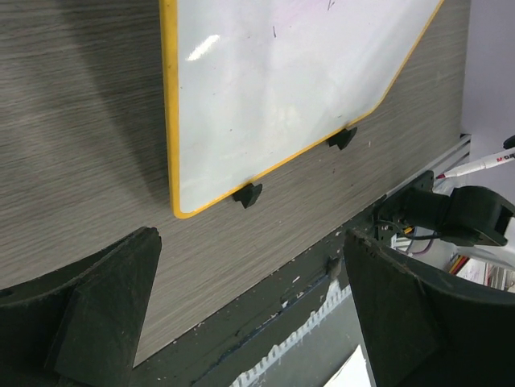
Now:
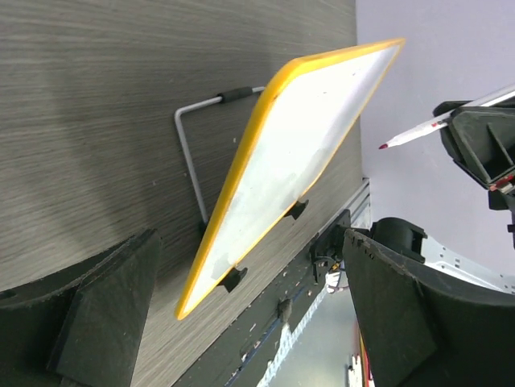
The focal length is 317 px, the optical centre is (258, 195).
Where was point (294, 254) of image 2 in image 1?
[351, 215]
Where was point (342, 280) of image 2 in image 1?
[412, 246]
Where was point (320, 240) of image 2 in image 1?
[387, 203]
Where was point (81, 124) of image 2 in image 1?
[123, 96]
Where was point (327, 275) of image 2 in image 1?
[394, 238]
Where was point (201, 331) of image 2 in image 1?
[240, 276]
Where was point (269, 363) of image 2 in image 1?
[313, 313]
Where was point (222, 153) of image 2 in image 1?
hidden
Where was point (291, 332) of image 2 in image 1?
[341, 289]
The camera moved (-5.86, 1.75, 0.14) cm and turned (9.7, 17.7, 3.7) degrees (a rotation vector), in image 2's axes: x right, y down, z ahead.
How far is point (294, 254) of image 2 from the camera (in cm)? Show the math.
Same point in image 1: (351, 215)
Lens distortion: small
Corrected for the turn = (351, 215) rotated by (-9.7, -17.7, -3.7) degrees = (254, 266)
Disparity in x = 254 - 294 = -40 px
Pixels from centre = 254 - 258 = -4 px
Depth = (focal length * move right - pixels from centre * move ahead) / disparity = (317 * (-5.86) - (-4) * 0.14) / (-40) = (-1857.62 - (-0.56)) / (-40) = -1857.06 / (-40) = 46.4 cm
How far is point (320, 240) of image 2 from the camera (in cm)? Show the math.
Same point in image 1: (387, 203)
Lens distortion: small
Corrected for the turn = (387, 203) rotated by (-9.7, -17.7, -3.7) degrees = (286, 250)
Disparity in x = 286 - 320 = -34 px
Pixels from centre = 286 - 258 = 28 px
Depth = (focal length * move right - pixels from centre * move ahead) / disparity = (317 * (-5.86) - 28 * 0.14) / (-34) = (-1857.62 - 3.92) / (-34) = -1861.54 / (-34) = 54.8 cm
